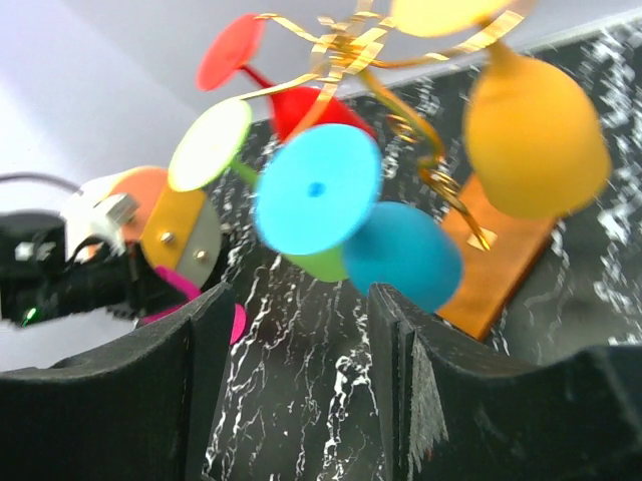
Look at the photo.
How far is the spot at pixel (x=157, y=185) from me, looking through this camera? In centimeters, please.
67.2 centimeters
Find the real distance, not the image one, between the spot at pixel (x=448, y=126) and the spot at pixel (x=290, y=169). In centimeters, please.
46.0 centimeters
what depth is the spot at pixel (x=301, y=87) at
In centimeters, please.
37.5 centimeters
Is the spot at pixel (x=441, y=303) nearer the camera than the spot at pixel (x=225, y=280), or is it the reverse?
the spot at pixel (x=441, y=303)
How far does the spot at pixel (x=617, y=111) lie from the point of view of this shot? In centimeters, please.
46.4 centimeters
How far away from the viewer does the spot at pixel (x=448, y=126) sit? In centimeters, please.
60.2 centimeters
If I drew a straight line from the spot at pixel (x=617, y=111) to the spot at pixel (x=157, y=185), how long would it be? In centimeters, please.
66.7 centimeters
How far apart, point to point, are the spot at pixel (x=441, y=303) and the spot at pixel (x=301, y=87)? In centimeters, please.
23.6 centimeters
